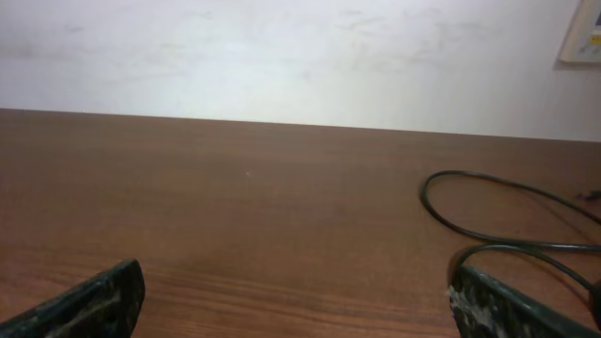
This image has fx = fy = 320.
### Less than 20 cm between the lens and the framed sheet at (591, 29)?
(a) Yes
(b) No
(b) No

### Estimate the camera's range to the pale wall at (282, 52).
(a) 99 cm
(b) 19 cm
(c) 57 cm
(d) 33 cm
(c) 57 cm

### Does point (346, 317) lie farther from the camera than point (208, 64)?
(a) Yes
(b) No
(b) No

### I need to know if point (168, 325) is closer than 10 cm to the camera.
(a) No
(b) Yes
(a) No

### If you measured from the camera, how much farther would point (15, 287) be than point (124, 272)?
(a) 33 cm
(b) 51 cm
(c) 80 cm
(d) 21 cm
(d) 21 cm

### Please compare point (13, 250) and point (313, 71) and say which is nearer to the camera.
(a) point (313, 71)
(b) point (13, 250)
(b) point (13, 250)

